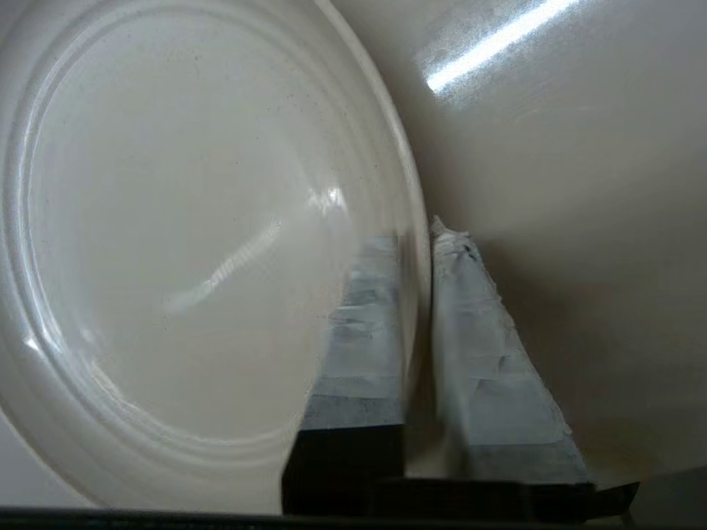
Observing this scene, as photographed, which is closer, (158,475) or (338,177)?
(338,177)

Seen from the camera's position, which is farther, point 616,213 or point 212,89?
point 212,89

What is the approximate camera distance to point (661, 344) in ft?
0.418

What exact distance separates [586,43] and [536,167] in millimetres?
33

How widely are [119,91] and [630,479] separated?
0.710 ft

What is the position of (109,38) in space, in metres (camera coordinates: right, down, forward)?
(-0.088, -0.082, 0.177)

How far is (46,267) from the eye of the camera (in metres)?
0.207

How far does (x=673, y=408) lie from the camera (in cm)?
13.0

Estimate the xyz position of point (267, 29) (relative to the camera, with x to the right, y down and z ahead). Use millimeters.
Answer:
(-27, -75, 154)

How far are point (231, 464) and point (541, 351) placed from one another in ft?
0.416

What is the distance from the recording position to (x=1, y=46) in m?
0.183

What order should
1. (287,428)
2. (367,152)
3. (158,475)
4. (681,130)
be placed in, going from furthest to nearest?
(158,475) > (287,428) > (367,152) > (681,130)

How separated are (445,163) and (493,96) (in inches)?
0.88

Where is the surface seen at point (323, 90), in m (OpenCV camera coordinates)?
(-0.009, -0.054, 0.148)

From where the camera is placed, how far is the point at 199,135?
0.171 meters

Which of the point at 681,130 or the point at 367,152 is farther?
the point at 367,152

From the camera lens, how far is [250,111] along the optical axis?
0.162 metres

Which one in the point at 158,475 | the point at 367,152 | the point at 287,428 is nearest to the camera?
the point at 367,152

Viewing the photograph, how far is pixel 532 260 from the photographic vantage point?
13.6 centimetres

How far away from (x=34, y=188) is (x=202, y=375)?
0.343 feet

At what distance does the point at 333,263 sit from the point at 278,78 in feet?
0.205

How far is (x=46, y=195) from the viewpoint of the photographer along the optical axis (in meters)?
0.201

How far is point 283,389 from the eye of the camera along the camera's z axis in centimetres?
17.5
